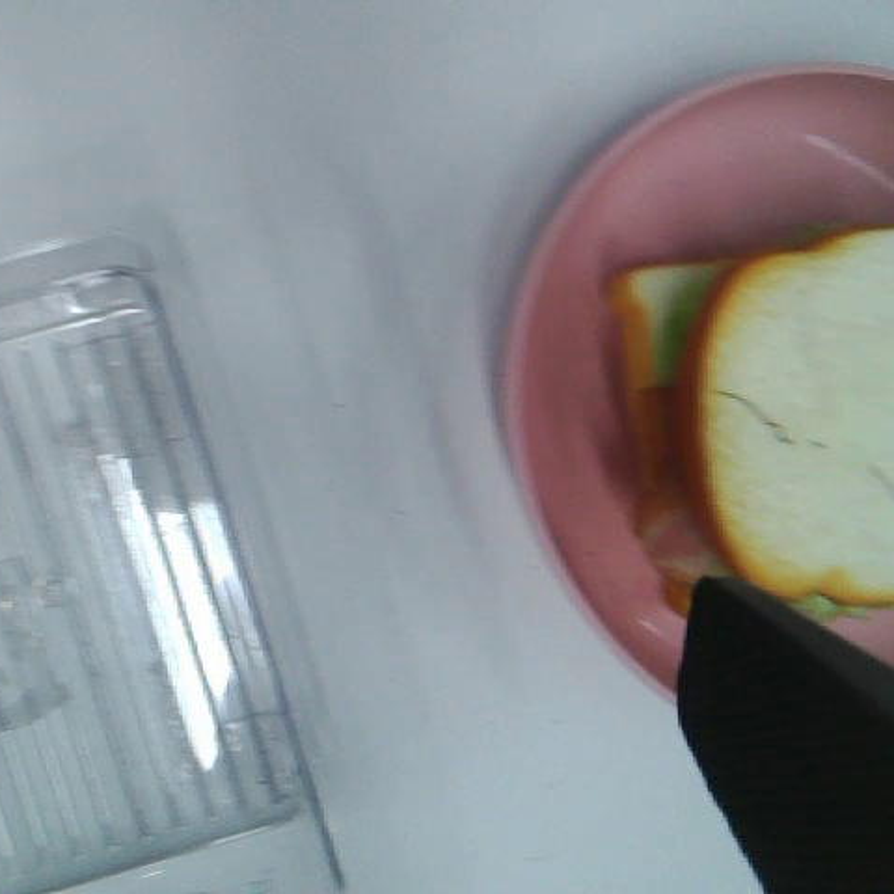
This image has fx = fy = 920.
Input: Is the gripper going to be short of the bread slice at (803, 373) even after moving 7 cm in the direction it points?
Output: yep
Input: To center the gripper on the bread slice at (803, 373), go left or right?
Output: Looks like right.
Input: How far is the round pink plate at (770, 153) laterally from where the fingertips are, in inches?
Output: Probably 5.7 in right.
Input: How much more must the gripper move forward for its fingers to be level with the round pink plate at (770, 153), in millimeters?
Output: Around 202 mm forward.
